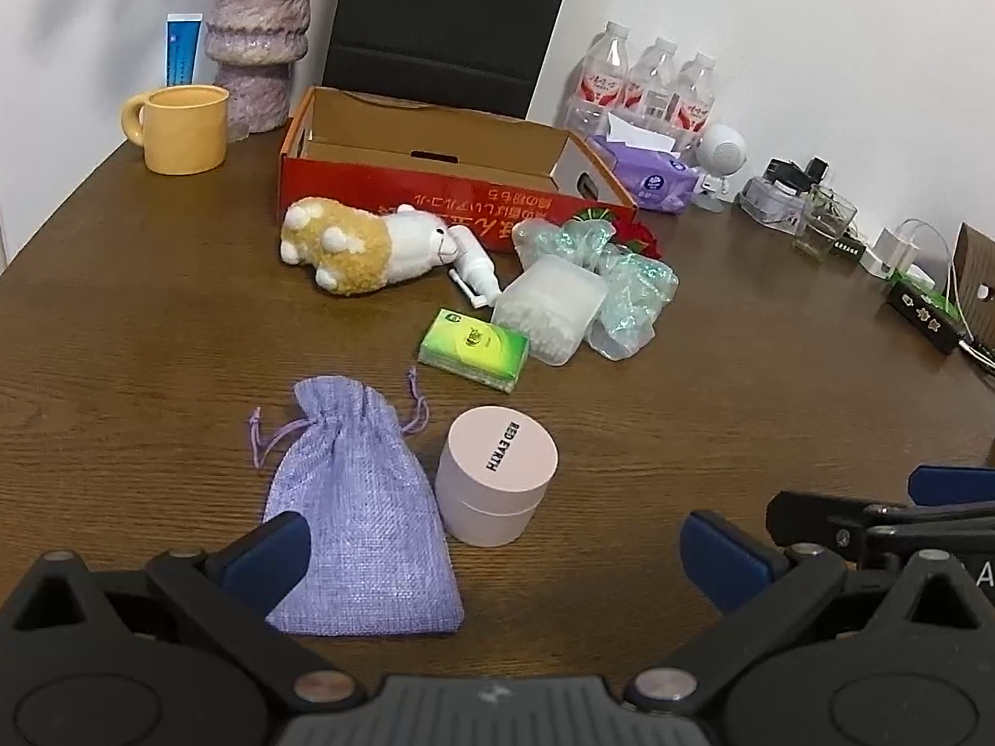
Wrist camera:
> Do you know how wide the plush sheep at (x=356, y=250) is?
6 cm
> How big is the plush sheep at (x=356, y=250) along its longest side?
14 cm
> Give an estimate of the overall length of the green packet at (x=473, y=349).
7 cm
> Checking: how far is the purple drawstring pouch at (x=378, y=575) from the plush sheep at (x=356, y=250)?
23 cm
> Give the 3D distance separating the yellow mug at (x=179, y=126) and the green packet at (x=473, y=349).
39 cm
